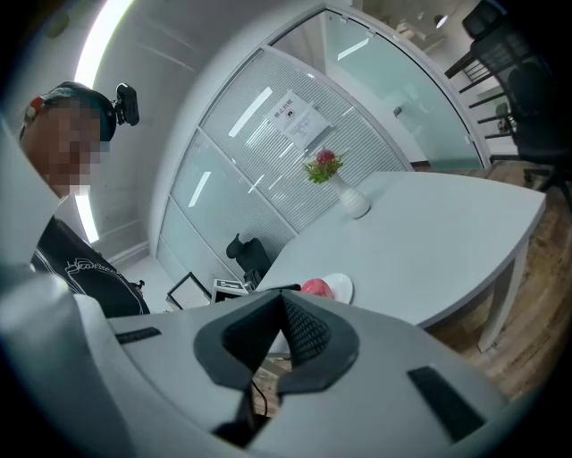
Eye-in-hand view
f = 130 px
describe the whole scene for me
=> It's a fisheye view of an office or meeting room with glass partition walls and a wood-look floor. The gripper's dark jaws are in front of a table holding a plate and a vase of flowers. A person wearing a head-mounted device is at the left, and there are office chairs in the background.
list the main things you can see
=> I can see a table, a vase with flowers, a round reddish fruit-like item, a plate, office chairs, glass partitions with a paper sign, a person with a head-mounted device, and the gripper jaws.
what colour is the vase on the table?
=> The vase is white.
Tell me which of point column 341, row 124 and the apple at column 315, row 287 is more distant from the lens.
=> It's point column 341, row 124.
